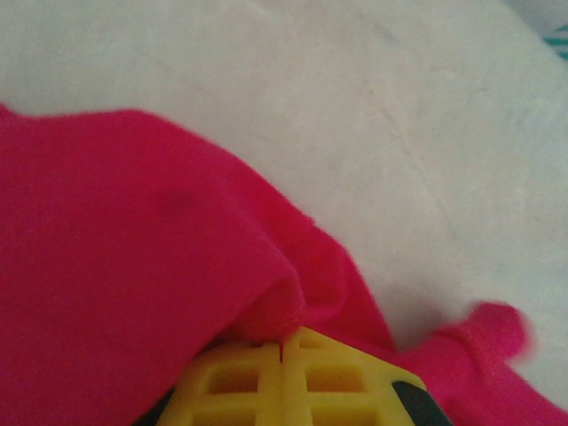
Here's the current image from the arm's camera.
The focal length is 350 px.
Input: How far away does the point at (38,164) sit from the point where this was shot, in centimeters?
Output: 8.7 centimeters
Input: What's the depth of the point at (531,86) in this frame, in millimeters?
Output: 170 millimeters
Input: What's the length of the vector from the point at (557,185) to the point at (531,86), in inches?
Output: 2.0 inches
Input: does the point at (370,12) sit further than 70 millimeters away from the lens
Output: yes
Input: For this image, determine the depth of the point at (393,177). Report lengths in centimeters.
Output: 13.7 centimeters
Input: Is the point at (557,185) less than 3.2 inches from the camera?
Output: no
